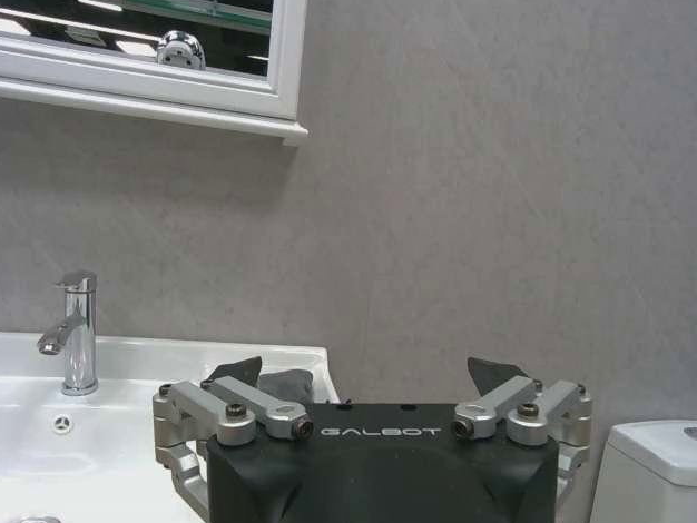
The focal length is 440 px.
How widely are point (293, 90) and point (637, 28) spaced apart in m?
0.738

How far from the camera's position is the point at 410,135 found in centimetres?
80.9

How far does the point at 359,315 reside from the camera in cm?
83.5

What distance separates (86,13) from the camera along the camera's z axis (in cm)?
60.9

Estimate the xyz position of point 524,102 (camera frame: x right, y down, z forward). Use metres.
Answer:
(0.344, -0.310, 0.850)

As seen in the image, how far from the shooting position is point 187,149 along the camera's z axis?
72.9 cm

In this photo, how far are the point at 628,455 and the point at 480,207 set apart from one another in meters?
0.624

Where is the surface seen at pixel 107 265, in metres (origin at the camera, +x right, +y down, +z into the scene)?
(-0.407, 0.007, 0.727)

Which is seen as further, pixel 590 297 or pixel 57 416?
pixel 590 297

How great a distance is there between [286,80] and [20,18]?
368 mm

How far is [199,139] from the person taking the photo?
73.1cm

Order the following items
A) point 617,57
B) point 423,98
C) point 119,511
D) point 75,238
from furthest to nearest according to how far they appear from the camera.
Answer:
point 617,57, point 423,98, point 75,238, point 119,511

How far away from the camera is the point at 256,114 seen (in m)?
0.646

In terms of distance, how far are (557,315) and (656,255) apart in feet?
0.888

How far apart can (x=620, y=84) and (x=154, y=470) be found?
1104 mm

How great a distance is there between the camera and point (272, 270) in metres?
0.787

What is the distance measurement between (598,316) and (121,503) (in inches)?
37.63

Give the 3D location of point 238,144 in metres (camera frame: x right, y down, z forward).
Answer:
(-0.188, -0.202, 0.746)

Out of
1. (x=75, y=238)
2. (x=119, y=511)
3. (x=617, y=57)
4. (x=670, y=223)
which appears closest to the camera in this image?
(x=119, y=511)

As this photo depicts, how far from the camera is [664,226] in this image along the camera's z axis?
955 millimetres

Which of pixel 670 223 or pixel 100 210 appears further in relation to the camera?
pixel 670 223

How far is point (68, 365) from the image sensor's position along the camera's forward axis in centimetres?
66.6
